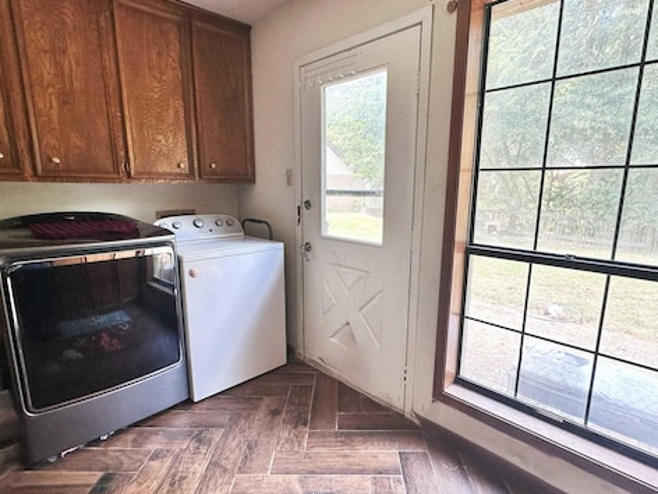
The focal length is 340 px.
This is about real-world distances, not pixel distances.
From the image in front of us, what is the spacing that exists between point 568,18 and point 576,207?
0.68m

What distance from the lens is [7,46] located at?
168 cm

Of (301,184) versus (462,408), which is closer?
(462,408)

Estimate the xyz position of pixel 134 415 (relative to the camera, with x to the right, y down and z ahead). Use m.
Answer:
(-1.00, 0.87, 1.81)

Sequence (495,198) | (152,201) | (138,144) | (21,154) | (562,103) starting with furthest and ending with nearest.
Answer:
1. (152,201)
2. (138,144)
3. (21,154)
4. (495,198)
5. (562,103)

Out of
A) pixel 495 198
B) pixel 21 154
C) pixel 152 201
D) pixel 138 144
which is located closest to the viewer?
pixel 495 198

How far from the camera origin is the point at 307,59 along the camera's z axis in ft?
6.81

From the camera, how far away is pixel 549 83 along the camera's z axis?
1.27 meters

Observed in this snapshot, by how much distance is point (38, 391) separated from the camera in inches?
60.6

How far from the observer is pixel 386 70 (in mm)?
1704

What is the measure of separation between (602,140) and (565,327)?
707 millimetres

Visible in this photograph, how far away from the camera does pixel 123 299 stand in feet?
5.68

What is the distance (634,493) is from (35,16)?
319 cm

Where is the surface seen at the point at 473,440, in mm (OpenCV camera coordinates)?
(679, 905, 1543)

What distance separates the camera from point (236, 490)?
4.68ft

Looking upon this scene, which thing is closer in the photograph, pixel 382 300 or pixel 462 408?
pixel 462 408

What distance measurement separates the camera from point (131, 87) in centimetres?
204

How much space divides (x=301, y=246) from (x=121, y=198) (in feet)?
4.01

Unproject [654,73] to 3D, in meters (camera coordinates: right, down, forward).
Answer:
(1.04, -0.55, 1.05)

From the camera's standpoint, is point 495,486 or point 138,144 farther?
point 138,144

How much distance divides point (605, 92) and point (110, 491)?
7.99ft

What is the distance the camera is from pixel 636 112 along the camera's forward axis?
1085 mm

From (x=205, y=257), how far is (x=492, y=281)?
1.50 m
